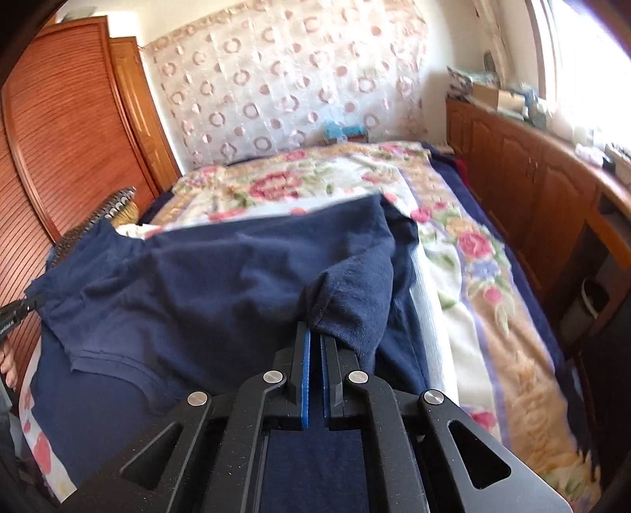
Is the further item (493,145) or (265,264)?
(493,145)

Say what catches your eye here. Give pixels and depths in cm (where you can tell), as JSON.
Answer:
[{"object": "wooden wardrobe", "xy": [59, 150]}, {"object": "floral blanket", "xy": [465, 276], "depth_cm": 48.2}]

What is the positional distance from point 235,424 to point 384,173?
997 millimetres

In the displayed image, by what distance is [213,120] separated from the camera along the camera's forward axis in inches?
64.26

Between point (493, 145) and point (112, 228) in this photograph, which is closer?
point (112, 228)

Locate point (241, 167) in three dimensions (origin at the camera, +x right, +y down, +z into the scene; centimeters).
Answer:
(-40.9, -56.5, 123.5)

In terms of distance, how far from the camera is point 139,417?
13.2cm

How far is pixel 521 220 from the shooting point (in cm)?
87.6

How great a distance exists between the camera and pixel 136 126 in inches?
35.31

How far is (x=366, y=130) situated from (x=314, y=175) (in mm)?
1021

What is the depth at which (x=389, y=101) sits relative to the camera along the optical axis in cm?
144.6

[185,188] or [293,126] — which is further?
[293,126]

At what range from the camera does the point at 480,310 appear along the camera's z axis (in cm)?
40.9

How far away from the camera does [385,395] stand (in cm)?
6.4

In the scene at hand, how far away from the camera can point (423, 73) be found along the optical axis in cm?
123.4

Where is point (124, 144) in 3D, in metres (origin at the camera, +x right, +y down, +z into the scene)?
(-0.993, -0.650, 0.855)

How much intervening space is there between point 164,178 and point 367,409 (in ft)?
7.593

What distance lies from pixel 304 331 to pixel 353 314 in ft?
0.075
